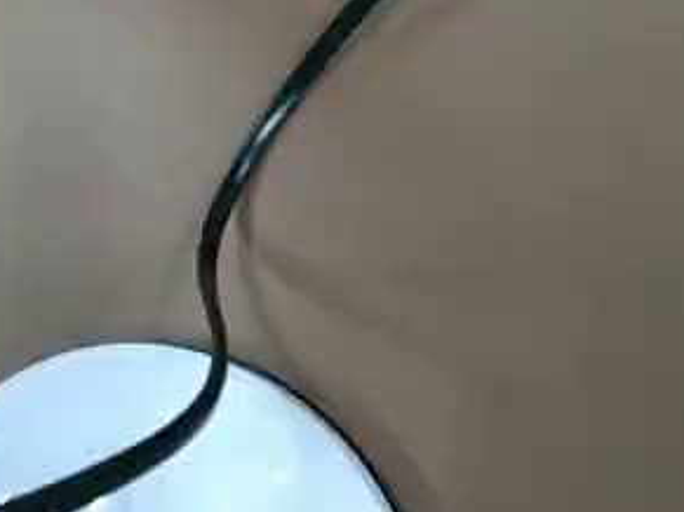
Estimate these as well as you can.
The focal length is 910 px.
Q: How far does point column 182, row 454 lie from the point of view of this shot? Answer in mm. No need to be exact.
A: approx. 195 mm
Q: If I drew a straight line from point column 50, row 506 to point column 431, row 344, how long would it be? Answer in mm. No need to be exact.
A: approx. 88 mm
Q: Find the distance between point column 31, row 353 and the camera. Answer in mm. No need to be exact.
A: approx. 222 mm
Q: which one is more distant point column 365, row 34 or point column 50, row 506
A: point column 365, row 34
